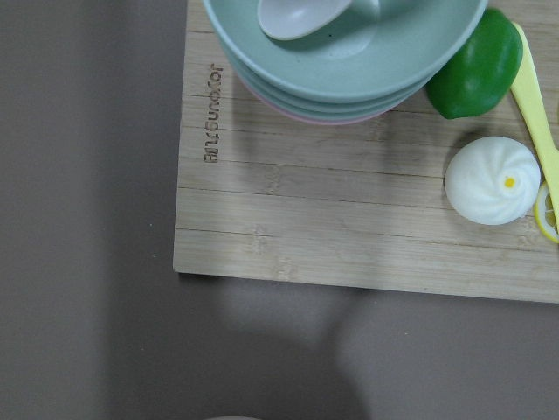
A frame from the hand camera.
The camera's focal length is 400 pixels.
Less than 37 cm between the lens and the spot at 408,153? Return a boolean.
true
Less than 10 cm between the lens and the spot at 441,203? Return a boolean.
false
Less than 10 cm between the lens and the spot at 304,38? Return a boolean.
false
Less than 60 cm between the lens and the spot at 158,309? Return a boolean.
true
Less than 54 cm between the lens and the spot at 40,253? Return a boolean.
true
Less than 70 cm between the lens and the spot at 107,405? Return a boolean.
true
